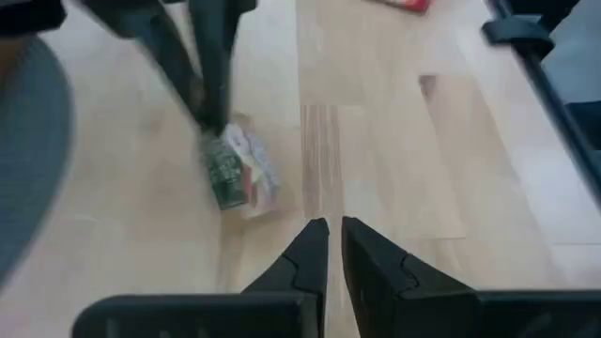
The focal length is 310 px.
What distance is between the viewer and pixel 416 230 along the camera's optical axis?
0.175 meters

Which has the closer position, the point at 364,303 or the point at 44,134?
the point at 364,303

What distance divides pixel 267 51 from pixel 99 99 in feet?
0.418

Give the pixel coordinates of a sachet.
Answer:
(238,169)

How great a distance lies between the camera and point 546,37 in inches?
10.25

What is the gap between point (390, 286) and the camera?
0.202ft

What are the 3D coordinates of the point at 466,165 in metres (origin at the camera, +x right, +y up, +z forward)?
(0.107, 0.005, 0.199)

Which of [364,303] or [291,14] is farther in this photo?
[291,14]

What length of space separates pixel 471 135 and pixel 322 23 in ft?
0.505

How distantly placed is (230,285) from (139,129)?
122 mm

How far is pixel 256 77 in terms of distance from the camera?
0.229 meters

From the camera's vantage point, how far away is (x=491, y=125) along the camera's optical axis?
216mm

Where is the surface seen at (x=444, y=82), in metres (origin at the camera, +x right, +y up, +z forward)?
(0.110, 0.071, 0.236)

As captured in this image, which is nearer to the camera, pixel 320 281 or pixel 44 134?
pixel 320 281

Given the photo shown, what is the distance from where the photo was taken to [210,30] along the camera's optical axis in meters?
0.118

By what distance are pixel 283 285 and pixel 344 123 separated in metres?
0.164

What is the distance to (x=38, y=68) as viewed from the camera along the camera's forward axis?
0.724 ft

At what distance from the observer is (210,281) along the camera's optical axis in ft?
0.514
